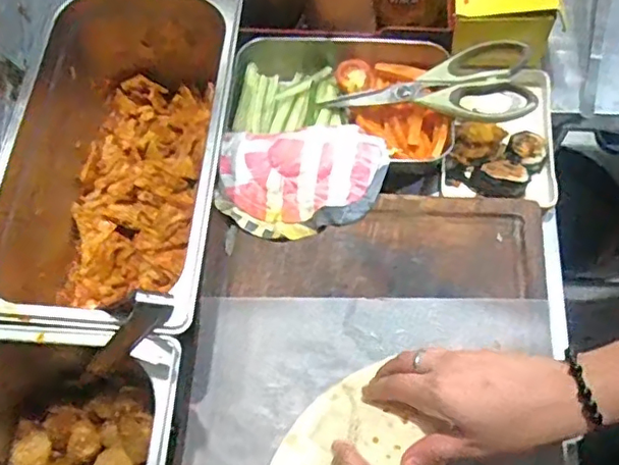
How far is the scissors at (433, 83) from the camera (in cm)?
60.5
